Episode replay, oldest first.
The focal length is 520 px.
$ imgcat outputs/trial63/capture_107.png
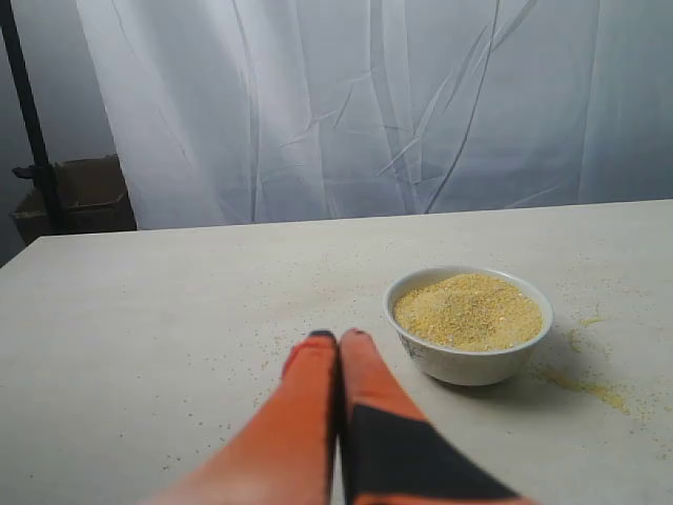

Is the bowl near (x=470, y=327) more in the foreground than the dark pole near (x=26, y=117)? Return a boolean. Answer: True
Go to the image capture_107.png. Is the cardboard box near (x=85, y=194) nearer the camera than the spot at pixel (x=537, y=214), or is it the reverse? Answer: spot at pixel (x=537, y=214)
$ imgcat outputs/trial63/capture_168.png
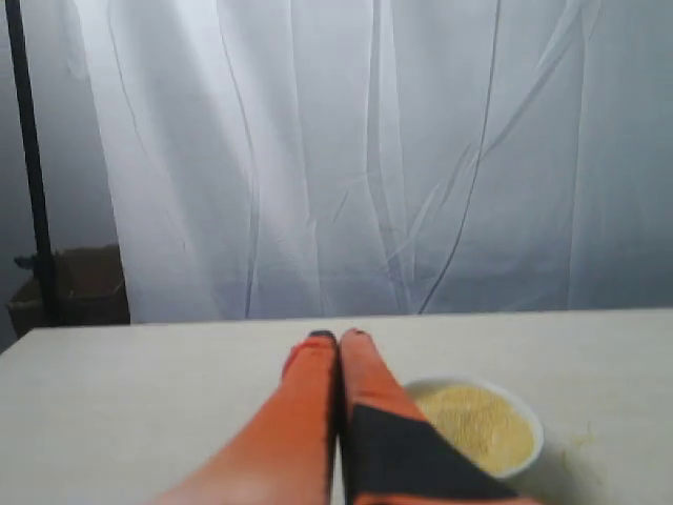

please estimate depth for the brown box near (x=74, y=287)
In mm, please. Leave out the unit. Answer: 955
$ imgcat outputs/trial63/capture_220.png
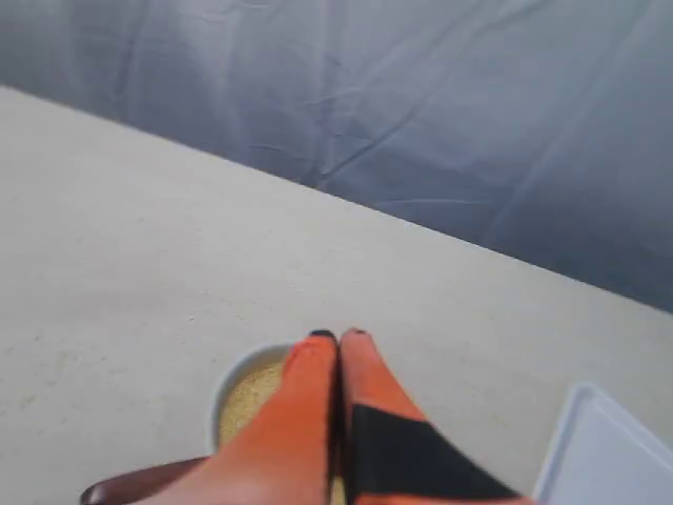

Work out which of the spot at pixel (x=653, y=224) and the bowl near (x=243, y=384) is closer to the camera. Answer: bowl near (x=243, y=384)
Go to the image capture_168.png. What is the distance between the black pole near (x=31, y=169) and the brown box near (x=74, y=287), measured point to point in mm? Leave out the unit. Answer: 243
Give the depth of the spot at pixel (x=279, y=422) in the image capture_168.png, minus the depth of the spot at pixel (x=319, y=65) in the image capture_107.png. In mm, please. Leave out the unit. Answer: -666
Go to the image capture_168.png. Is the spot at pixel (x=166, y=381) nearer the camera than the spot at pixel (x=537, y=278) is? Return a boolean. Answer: True
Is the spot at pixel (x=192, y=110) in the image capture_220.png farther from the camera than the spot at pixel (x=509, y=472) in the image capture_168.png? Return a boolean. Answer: True
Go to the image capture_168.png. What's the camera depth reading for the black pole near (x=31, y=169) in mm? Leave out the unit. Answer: 816
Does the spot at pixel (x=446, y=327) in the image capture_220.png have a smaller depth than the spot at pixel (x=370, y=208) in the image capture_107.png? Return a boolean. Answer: True
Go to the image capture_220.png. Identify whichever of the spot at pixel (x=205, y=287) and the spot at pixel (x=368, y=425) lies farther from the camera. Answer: spot at pixel (x=205, y=287)
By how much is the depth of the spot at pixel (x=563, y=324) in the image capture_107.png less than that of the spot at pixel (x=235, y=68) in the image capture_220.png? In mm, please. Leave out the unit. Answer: 151
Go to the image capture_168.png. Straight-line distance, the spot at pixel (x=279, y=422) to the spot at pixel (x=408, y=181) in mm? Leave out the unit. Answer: 730
